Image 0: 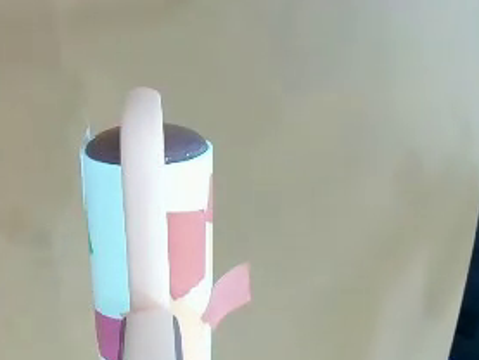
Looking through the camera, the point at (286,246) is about 475 millimeters away.
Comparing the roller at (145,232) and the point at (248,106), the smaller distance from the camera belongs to the roller at (145,232).
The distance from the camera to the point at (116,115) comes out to 322 millimeters.
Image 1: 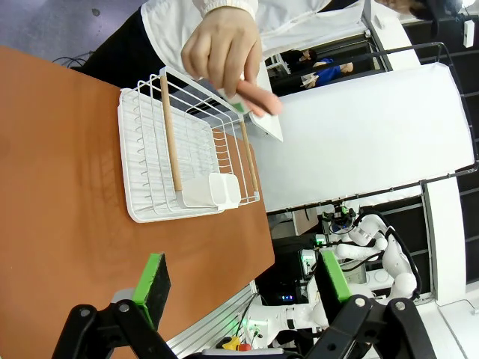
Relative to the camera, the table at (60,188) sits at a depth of 394 millimeters.
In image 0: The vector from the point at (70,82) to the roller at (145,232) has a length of 166 millimeters.
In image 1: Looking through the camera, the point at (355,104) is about 1718 millimeters away.
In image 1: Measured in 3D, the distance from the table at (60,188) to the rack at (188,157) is 425 millimeters.
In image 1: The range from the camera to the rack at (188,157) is 781 millimeters.
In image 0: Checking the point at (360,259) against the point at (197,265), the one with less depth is the point at (197,265).
